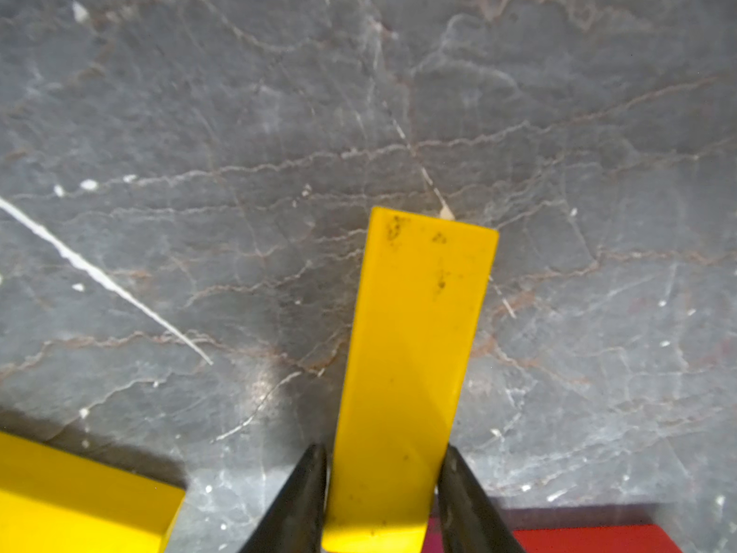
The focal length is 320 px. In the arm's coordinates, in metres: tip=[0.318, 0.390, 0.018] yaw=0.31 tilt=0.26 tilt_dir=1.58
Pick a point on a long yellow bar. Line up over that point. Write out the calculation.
Long yellow bar: pixel (425, 265)
Spot straight below the gripper: (393, 459)
Error right in the picture ≈ 0.006 m
Error up in the picture ≈ 0.058 m
Picture right, in the arm's axes = (cos(yaw), sin(yaw)) = (cos(0.31), sin(0.31)) = (0.952, 0.305)
Picture up, in the arm's axes = (-sin(yaw), cos(yaw)) = (-0.305, 0.952)
Move = error right × picture right + error up × picture up = 0.006 × (0.952, 0.305) + 0.058 × (-0.305, 0.952) = (-0.012, 0.057) m
Goal = tip + move = (0.318, 0.390) + (-0.012, 0.057) = (0.306, 0.447) m
Distance to move = √((-0.012)² + 0.057²) = 0.058 m
Lined up already (within 0.02 m)? 0.058 ≥ 0.02, so no
